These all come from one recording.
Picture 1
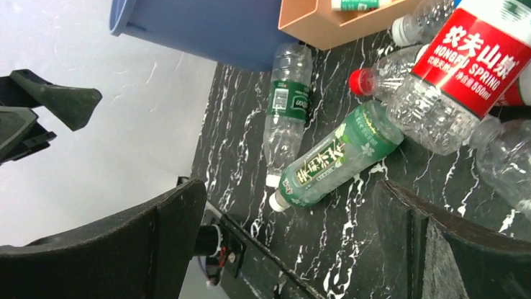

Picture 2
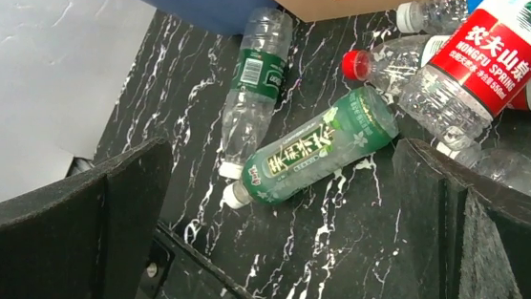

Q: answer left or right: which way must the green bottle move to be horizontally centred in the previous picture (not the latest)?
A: left
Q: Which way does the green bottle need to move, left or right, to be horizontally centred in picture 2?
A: left
